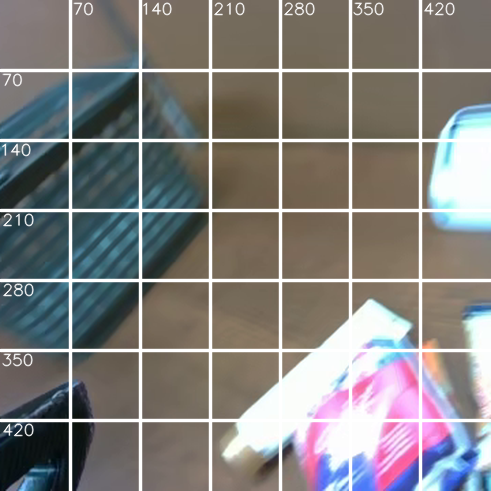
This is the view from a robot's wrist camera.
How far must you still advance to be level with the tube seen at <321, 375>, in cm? Approx. 27.6 cm.
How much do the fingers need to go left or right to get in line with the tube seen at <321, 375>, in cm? Estimate: 1.6 cm right.
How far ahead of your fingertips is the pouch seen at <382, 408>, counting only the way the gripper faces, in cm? Something like 18.9 cm.
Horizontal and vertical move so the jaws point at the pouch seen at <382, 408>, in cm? 6.1 cm right and 18.9 cm down to line up with the pouch seen at <382, 408>.
